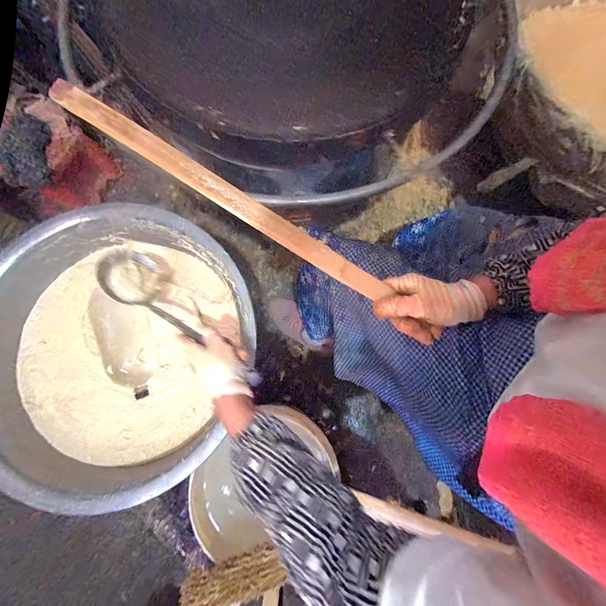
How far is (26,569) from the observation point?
103.7cm

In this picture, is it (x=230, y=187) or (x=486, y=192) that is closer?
(x=230, y=187)

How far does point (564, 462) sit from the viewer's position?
0.499 ft

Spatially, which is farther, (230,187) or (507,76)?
(507,76)

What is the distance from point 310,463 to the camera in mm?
314

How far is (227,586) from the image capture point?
1.399 ft

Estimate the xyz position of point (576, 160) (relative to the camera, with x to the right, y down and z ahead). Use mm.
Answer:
(554, -290, 589)

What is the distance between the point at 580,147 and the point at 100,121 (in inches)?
31.33

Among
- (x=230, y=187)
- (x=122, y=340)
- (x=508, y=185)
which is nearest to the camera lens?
(x=230, y=187)

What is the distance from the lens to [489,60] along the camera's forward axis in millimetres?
621

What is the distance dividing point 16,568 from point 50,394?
0.959 m

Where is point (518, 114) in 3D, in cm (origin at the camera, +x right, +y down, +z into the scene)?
(49.1, -43.0, 66.3)

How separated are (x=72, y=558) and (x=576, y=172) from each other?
2.026 metres

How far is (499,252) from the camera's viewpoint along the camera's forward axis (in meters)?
0.534

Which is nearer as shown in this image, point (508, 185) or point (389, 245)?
point (508, 185)

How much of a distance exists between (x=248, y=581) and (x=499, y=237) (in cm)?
70.1

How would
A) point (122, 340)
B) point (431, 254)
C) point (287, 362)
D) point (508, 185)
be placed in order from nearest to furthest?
point (122, 340) → point (431, 254) → point (508, 185) → point (287, 362)

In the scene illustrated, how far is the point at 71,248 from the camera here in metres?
0.610

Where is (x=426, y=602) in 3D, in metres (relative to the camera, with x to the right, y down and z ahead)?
(0.077, 0.186, 0.181)

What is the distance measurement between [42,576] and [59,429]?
3.337 ft

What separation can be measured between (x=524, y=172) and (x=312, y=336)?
622 mm

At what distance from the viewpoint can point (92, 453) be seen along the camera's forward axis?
0.561 m

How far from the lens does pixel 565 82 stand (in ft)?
2.890
